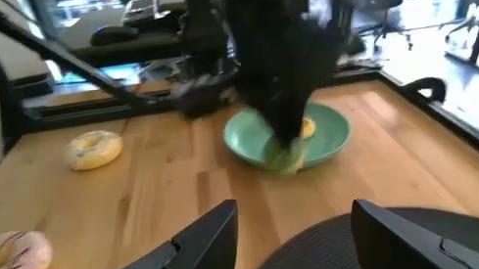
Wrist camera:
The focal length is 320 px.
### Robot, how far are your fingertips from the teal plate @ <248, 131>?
Around 43.9cm

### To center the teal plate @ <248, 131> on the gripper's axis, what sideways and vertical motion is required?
4.9cm left, 9.3cm down

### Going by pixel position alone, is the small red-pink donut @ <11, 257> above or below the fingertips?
Below

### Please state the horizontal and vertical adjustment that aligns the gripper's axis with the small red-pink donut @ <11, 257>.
27.3cm left, 15.2cm down

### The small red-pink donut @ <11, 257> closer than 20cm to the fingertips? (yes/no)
No

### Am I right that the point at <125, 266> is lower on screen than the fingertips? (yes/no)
Yes

